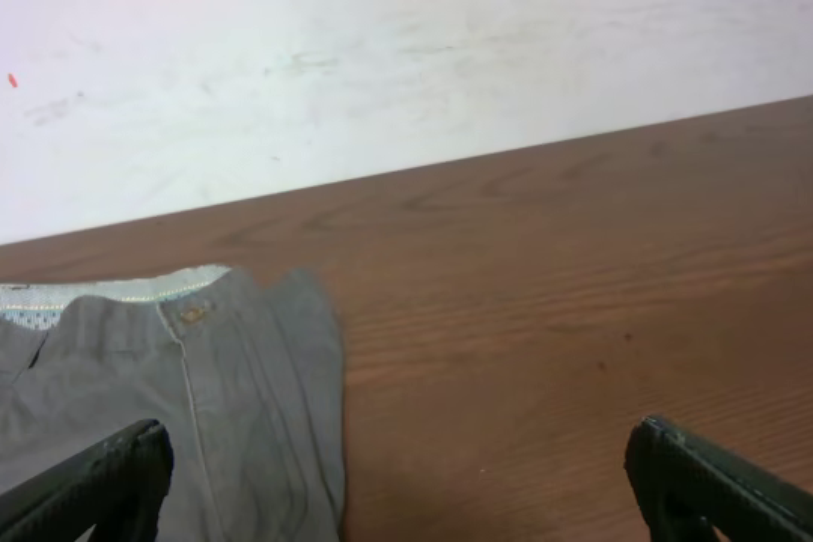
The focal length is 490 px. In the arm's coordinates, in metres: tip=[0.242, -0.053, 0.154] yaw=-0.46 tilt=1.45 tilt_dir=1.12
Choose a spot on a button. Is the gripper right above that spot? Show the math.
Button: pixel (191, 313)
Spot straight below the gripper: below the picture
Gap right in the picture ≈ -0.147 m
Gap up in the picture ≈ 0.196 m
Picture right, in the arm's axes = (cos(yaw), sin(yaw)) = (cos(-0.46), sin(-0.46)) = (0.896, -0.444)
Picture up, in the arm's axes = (-sin(yaw), cos(yaw)) = (0.444, 0.896)
Move = gap right × picture right + gap up × picture up = -0.147 × (0.896, -0.444) + 0.196 × (0.444, 0.896) = (-0.045, 0.241) m
Target = tip + move = (0.242, -0.053) + (-0.045, 0.241) = (0.197, 0.188) m
Length of the move = √((-0.045)² + 0.241²) = 0.245 m
Lined up (within 0.02 m)? 0.245 ≥ 0.02, so no
